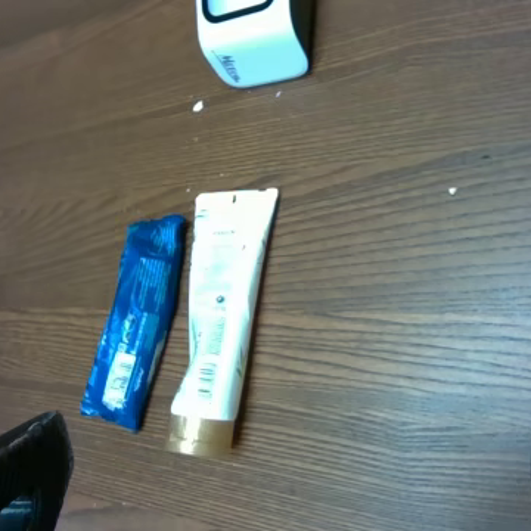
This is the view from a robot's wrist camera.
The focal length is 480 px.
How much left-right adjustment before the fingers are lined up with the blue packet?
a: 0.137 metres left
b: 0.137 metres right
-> a: 0.137 metres left
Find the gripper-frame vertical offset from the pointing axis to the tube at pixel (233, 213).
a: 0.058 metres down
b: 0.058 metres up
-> a: 0.058 metres down
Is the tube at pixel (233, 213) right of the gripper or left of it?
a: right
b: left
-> b: left
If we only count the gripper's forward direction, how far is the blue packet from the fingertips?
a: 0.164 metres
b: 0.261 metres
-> b: 0.261 metres
